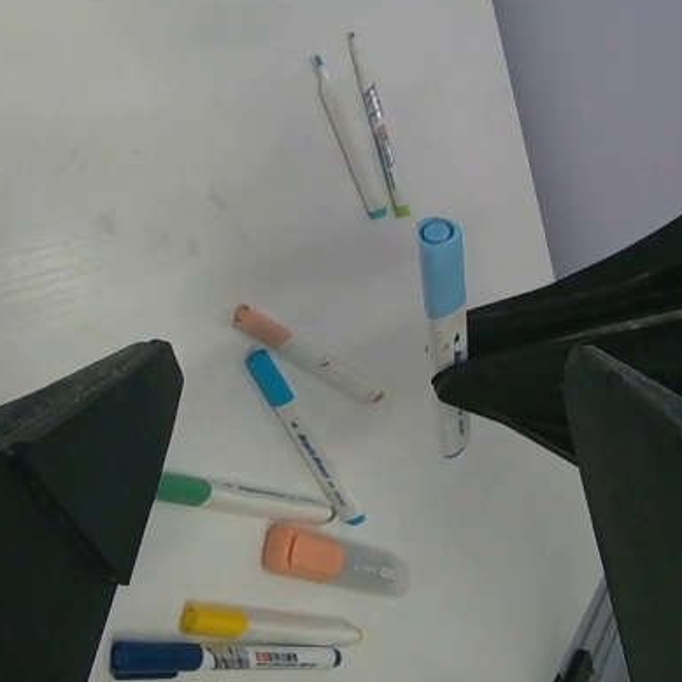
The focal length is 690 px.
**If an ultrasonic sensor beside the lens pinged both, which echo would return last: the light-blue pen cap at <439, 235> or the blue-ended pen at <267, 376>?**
The blue-ended pen.

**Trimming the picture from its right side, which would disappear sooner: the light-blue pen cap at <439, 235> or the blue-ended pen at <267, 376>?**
The light-blue pen cap.

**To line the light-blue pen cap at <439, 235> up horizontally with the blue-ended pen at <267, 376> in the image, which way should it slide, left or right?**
Left.

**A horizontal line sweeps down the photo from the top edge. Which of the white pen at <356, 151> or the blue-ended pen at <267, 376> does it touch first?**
The white pen.

